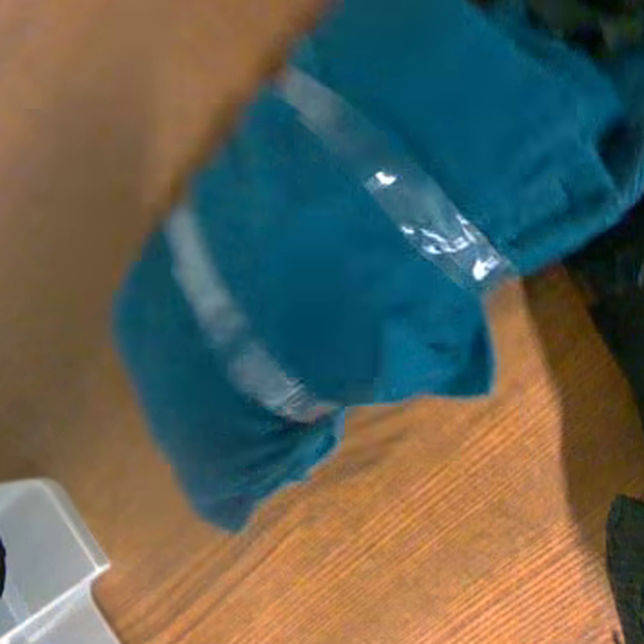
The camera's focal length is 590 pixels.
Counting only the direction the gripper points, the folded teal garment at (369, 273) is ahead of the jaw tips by one hundred eleven millimetres.
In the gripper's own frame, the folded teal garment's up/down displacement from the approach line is six millimetres up.
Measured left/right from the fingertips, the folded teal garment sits twenty-eight millimetres to the right.
